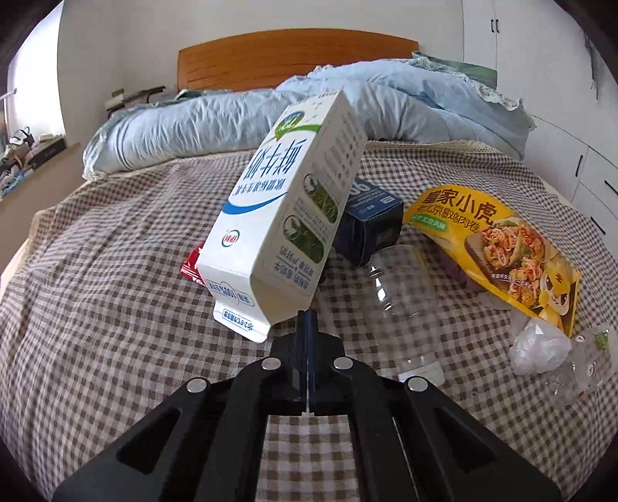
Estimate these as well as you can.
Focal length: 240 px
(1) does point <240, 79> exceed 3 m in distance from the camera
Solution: Nope.
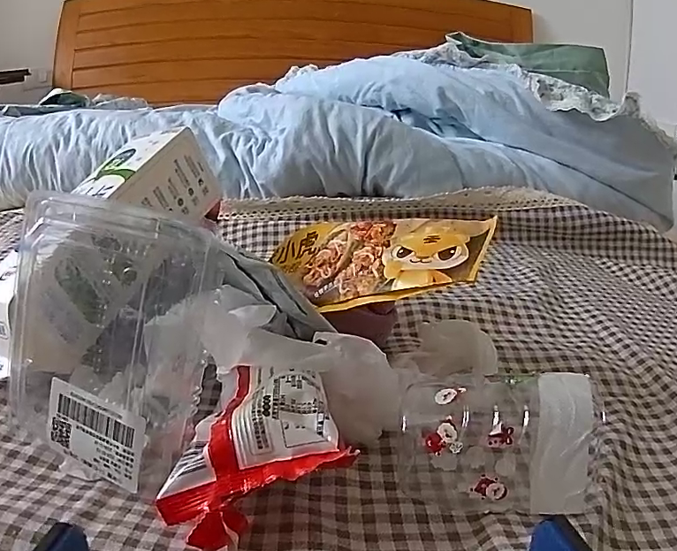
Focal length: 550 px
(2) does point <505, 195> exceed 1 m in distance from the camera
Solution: Nope.
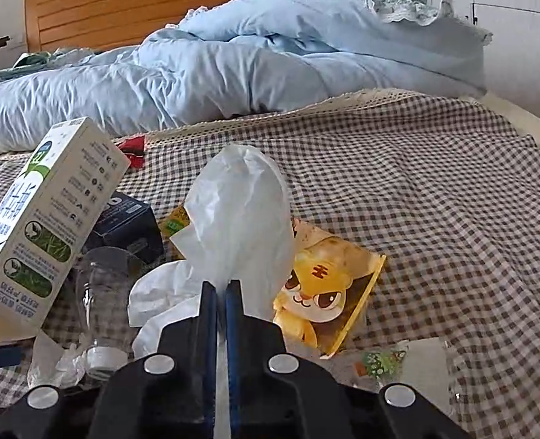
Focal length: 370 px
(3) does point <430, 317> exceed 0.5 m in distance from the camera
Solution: Nope.
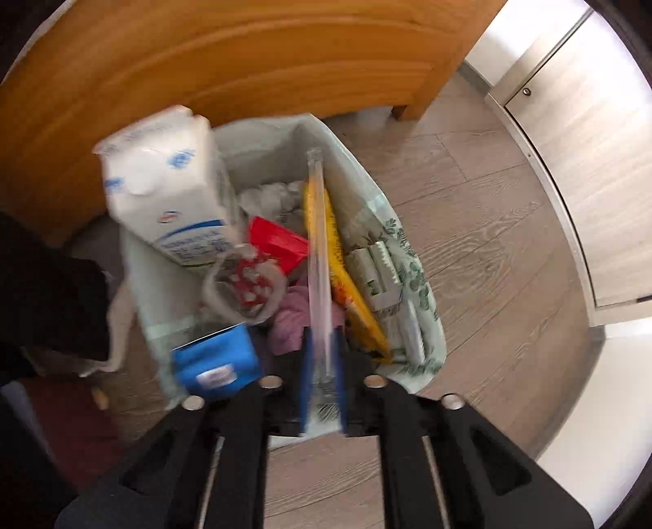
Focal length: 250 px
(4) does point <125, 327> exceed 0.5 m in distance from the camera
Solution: Nope.
